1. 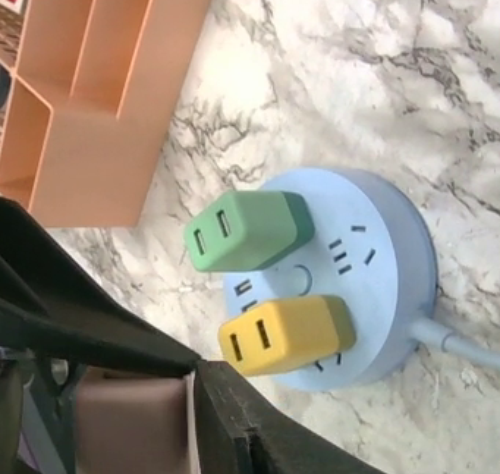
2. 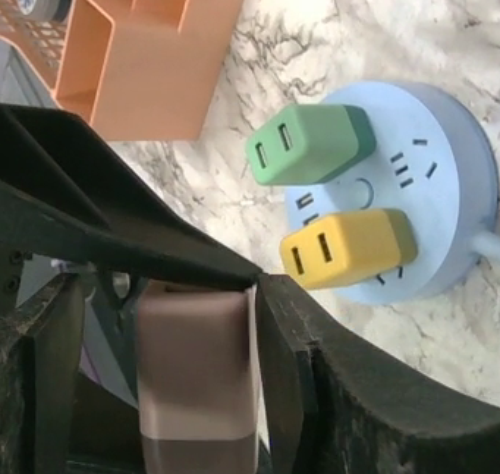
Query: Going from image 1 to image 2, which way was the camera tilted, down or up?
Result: down
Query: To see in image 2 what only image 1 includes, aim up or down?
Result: up
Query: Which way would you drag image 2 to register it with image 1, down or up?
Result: down
